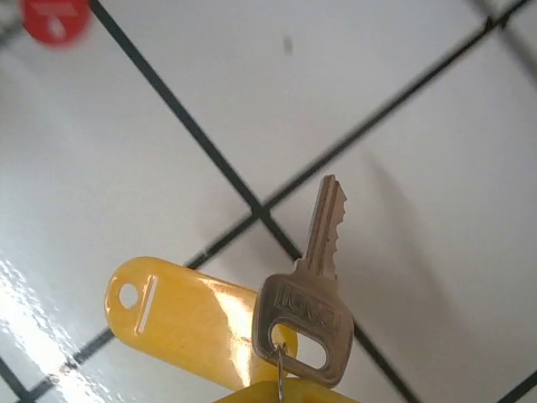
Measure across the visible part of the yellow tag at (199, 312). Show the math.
True size ≈ 2.1 cm
Edge pixels: (179, 367), (212, 278)
Size in pixels = √((212 − 179)² + (367 − 278)²) = 95 px
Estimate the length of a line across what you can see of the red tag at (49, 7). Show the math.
True size ≈ 2.2 cm
Edge pixels: (23, 9), (89, 5)
Size in pixels = √((89 − 23)² + (9 − 5)²) = 66 px
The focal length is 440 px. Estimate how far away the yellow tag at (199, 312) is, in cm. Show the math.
Distance = focal length × true size / size in pixels = 440 × 2.1 / 95 = 9.7 cm
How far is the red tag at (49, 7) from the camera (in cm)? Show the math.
Distance = focal length × true size / size in pixels = 440 × 2.2 / 66 = 14.7 cm
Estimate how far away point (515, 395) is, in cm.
14.4
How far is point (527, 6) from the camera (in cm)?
14.4
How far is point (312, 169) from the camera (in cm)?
14.5
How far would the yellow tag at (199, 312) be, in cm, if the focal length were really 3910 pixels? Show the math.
Distance = focal length × true size / size in pixels = 3910 × 2.1 / 95 = 86.4 cm
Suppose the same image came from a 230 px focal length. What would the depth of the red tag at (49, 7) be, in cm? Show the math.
Distance = focal length × true size / size in pixels = 230 × 2.2 / 66 = 7.7 cm
